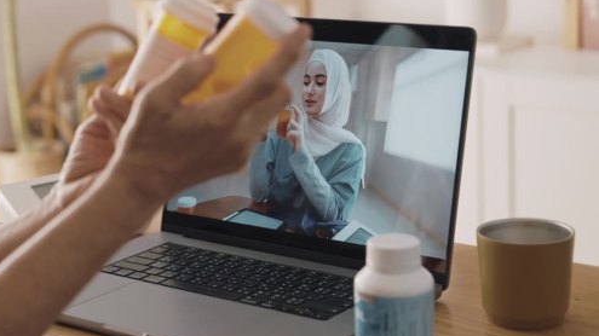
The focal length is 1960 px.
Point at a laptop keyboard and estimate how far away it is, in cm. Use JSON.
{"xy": [240, 279], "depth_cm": 177.3}
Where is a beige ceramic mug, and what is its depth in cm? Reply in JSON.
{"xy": [525, 271], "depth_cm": 163.6}
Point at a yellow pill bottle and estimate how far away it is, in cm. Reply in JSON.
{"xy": [243, 45], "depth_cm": 144.5}
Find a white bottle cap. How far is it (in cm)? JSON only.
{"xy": [268, 16], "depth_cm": 142.8}
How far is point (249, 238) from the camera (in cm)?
186.8
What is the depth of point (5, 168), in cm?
400.9
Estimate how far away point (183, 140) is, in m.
1.45
